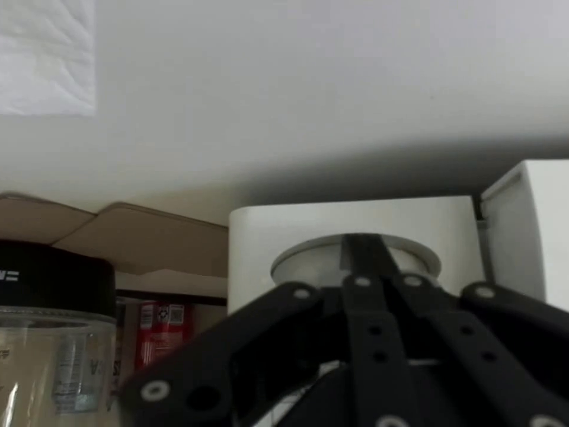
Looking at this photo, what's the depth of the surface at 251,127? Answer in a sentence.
Its depth is about 151 mm.

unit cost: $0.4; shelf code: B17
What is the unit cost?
$0.4

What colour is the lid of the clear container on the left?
Black

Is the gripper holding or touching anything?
It is right at the white object with the rounded rim, but it isn't clear whether it is touching it.

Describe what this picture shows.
A black robotic gripper reaches in front of a white object with a rounded, rimmed part, with a clear black-lidded container and an open cardboard box to the left and a pale surface behind.

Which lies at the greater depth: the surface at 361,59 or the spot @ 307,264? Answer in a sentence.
The farther one is the spot @ 307,264.

